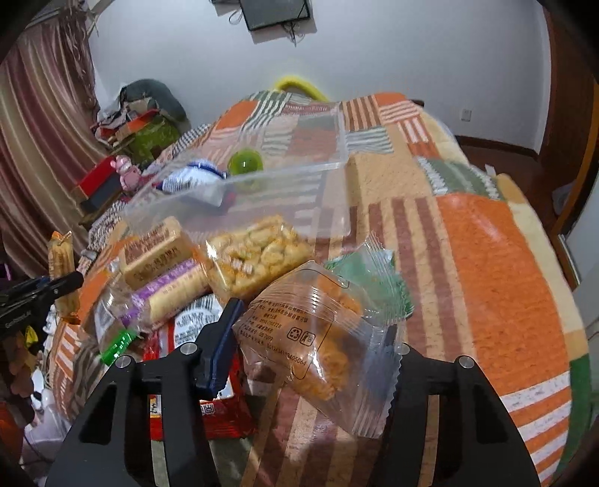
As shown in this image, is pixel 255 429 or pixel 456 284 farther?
pixel 456 284

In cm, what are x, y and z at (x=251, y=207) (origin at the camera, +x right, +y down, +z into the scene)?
(-3.4, -3.4, 18.7)

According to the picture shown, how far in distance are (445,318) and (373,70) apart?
1587mm

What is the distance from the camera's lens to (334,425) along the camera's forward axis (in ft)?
0.311

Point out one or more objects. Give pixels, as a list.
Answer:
- clear-wrapped golden crispy snack (321, 336)

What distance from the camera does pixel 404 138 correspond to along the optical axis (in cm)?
42.6

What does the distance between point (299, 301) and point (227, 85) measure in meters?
1.744

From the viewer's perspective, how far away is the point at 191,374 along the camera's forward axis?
0.217 feet

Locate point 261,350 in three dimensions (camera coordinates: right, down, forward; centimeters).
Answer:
(-1.4, 4.7, 10.0)

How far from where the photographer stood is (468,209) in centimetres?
16.8

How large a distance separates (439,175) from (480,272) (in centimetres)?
12.1

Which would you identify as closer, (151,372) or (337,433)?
(151,372)

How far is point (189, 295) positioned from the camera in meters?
0.148

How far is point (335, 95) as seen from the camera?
1.286m

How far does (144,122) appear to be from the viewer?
1243 mm

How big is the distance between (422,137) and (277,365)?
517 millimetres

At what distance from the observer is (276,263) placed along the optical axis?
15.0 centimetres

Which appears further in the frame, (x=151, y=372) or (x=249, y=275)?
(x=249, y=275)
